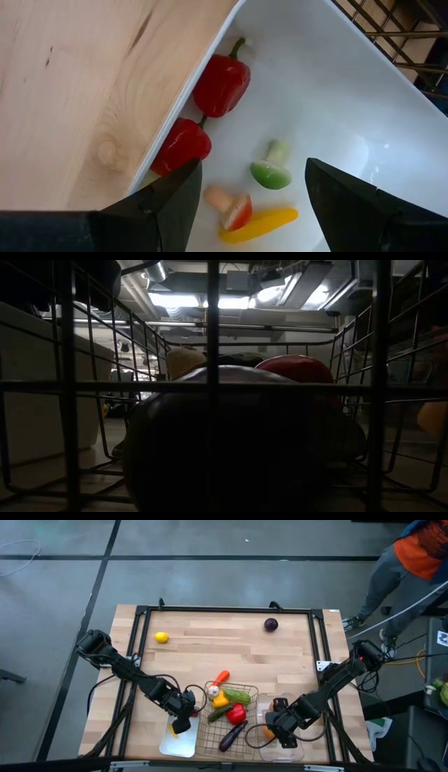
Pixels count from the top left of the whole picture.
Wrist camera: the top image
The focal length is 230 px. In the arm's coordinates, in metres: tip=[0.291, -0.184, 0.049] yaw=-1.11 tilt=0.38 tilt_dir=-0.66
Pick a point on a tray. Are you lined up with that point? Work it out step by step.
Tray: at (315, 91)
Going straight down, the gripper lands at: (214, 141)
Gap right in the image ≈ 0.077 m
Gap up in the image ≈ 0.034 m
Image right, in the arm's axes = (cos(yaw), sin(yaw)) = (cos(-1.11), sin(-1.11)) = (0.445, -0.896)
Image up, in the arm's axes = (-sin(yaw), cos(yaw)) = (0.896, 0.445)
Move = gap right × image right + gap up × image up = 0.077 × (0.445, -0.896) + 0.034 × (0.896, 0.445) = (0.065, -0.054) m
Target = tip + move = (0.291, -0.184) + (0.065, -0.054) = (0.356, -0.238) m
Distance to move = √(0.065² + (-0.054)²) = 0.085 m
Lined up (within 0.02 m)? 0.085 ≥ 0.02, so no
